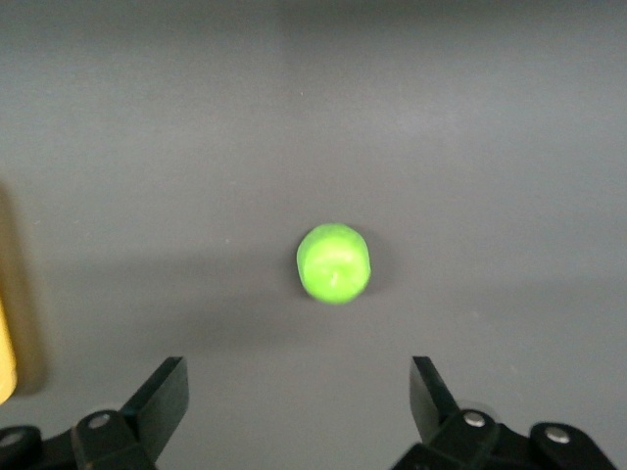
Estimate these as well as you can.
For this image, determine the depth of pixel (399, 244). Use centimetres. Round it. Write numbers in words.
Forty-one centimetres
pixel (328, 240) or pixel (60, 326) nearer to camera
Pixel (328, 240)
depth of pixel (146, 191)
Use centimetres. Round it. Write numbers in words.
Forty centimetres
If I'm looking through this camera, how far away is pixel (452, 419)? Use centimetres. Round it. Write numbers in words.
Ten centimetres
